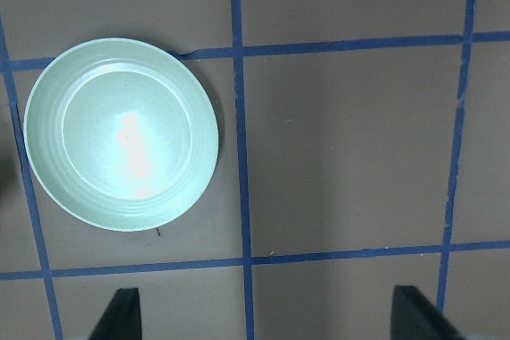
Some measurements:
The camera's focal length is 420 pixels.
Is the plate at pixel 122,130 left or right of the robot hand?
left

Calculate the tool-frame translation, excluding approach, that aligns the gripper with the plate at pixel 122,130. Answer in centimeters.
left by 13.8 centimeters, up by 4.6 centimeters

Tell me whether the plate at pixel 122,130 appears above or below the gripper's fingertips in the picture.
above

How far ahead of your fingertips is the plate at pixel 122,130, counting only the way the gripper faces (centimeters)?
about 29.6 centimeters

